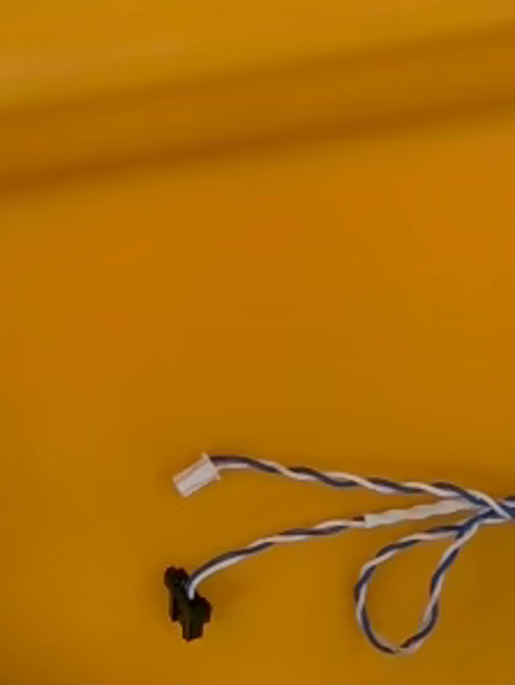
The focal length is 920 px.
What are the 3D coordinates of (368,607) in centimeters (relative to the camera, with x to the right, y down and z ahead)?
(2.3, 5.4, 18.1)

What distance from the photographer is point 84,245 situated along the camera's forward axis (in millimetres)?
172

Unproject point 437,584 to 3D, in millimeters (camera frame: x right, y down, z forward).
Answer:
(35, 47, 171)

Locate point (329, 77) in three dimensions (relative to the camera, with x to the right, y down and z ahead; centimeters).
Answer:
(0.9, -3.3, 11.9)

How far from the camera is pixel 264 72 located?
0.11 metres

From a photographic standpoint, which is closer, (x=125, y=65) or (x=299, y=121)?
(x=125, y=65)

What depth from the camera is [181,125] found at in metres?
0.14

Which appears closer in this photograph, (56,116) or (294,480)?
(56,116)

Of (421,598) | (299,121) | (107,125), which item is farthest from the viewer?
(421,598)

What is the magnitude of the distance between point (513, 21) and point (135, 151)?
0.248 ft

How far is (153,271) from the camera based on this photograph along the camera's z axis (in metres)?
0.17

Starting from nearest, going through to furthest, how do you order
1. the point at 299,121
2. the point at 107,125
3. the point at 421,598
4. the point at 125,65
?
1. the point at 125,65
2. the point at 107,125
3. the point at 299,121
4. the point at 421,598

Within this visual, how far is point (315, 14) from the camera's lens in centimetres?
10.3

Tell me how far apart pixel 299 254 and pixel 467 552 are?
0.224ft

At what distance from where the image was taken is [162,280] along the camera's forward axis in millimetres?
172

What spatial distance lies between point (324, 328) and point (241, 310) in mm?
16

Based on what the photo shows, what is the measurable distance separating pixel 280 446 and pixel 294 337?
0.02 m

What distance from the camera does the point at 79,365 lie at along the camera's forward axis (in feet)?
0.57

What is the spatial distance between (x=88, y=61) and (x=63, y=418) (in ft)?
0.29

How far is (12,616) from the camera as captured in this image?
7.17 inches

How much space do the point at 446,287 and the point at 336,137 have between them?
0.03 m

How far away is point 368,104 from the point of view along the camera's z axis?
0.502 feet

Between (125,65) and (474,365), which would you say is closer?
(125,65)
